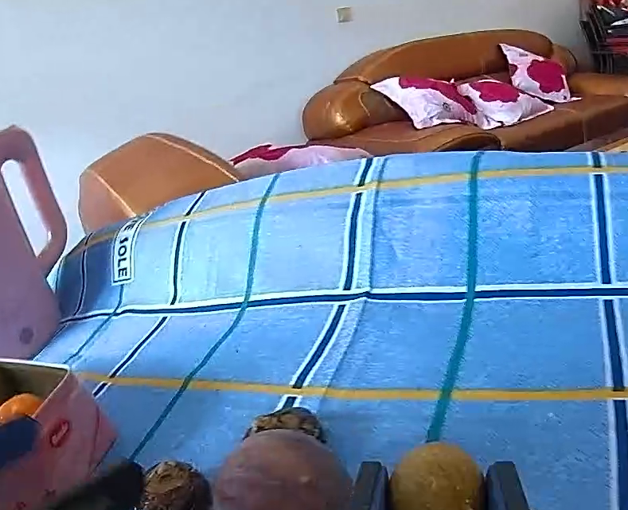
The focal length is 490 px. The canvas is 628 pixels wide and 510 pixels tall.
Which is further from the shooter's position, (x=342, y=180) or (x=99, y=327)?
(x=99, y=327)

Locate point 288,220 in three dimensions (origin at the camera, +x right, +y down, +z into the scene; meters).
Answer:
(-0.018, -0.024, 0.345)

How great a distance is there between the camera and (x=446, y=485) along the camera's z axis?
0.320ft

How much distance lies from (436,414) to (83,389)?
0.187m

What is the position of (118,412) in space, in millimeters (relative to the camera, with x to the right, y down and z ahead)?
(-125, 89, 275)

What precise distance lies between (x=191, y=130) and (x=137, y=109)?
0.295 metres

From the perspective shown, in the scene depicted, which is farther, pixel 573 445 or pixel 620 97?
pixel 620 97

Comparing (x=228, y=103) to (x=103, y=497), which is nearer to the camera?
(x=103, y=497)

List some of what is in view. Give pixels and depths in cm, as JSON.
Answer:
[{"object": "large purple fruit", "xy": [279, 503], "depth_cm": 13.3}, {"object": "small yellow-brown round fruit", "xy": [434, 505], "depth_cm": 9.6}, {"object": "blue checked cloth", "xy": [586, 344], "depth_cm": 20.2}]

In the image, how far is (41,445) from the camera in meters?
0.207

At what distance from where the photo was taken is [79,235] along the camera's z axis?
209.6cm

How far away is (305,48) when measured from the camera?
8.039ft

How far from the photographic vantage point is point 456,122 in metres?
2.040

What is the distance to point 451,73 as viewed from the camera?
2521 millimetres

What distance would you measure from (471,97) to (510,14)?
1.367 m

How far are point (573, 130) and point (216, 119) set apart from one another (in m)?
1.747

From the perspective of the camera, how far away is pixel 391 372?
23.1cm

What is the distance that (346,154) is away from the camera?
155.1 centimetres
